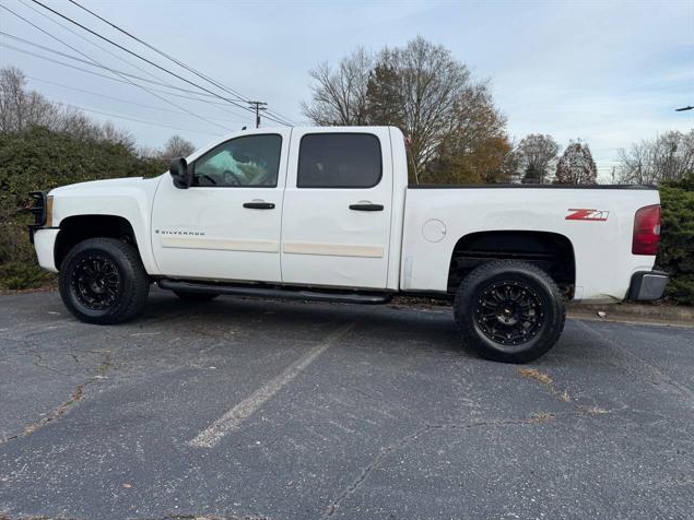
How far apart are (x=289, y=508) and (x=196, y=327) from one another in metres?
3.42

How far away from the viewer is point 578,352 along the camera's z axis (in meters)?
4.81

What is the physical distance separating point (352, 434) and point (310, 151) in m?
2.75

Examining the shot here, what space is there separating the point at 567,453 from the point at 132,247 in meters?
4.48

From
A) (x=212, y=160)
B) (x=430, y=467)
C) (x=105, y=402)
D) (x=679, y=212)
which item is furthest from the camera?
(x=679, y=212)

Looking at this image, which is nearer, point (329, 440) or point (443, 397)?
point (329, 440)

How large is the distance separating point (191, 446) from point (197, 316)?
3275mm

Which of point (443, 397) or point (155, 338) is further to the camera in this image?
point (155, 338)

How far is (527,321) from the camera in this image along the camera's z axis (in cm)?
424

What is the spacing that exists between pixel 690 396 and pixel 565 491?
2133 mm

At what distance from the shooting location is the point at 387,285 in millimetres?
4437

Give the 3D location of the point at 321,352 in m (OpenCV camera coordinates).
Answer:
(-0.23, 0.85, 4.48)

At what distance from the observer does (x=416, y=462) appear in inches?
102

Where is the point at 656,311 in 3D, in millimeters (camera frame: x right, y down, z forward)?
(4224, 708, 6671)

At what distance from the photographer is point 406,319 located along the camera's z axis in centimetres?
607

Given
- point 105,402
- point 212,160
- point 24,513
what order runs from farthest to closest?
point 212,160 → point 105,402 → point 24,513

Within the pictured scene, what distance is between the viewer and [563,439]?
2911 millimetres

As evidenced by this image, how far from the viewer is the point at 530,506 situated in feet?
7.36

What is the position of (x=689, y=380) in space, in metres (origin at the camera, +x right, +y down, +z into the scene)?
(2.92, 1.03, 4.16)

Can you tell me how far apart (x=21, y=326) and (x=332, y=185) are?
3.67m

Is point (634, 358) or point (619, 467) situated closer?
point (619, 467)

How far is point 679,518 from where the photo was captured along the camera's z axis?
220cm

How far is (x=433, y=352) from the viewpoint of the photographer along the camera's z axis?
4604 millimetres
